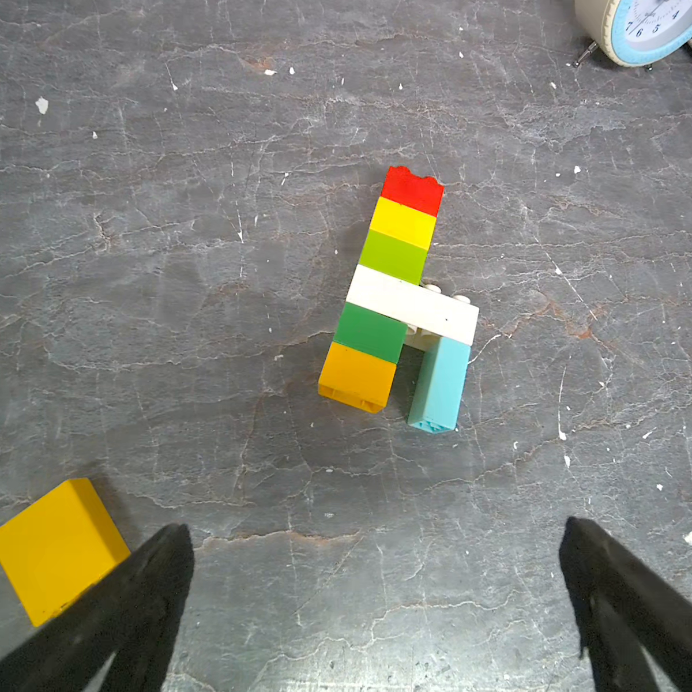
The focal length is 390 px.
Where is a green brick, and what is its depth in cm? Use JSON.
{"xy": [368, 333], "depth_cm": 17.9}
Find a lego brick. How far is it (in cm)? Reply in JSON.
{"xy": [57, 546], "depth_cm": 15.2}
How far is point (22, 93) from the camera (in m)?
0.222
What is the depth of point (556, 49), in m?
0.301
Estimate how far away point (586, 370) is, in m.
0.227
